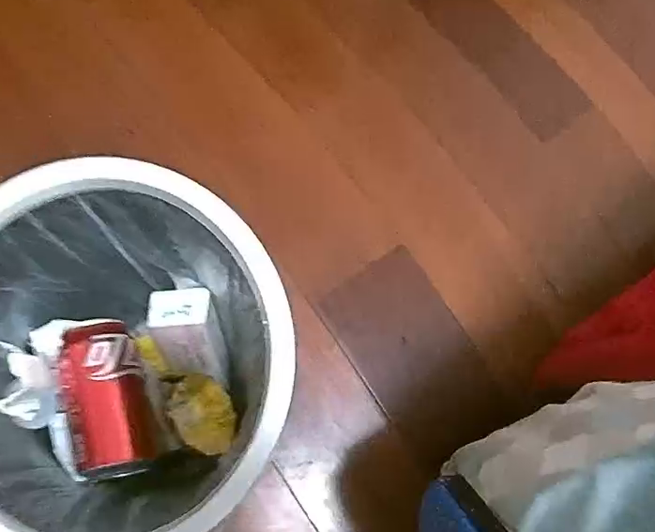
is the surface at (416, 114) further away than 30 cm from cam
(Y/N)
Y.
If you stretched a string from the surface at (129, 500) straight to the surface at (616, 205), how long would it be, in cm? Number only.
63.6
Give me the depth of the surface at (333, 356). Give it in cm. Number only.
58.0
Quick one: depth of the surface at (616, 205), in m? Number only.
0.664
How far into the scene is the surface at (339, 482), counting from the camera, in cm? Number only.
54.3
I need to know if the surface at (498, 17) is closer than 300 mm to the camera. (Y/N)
N.
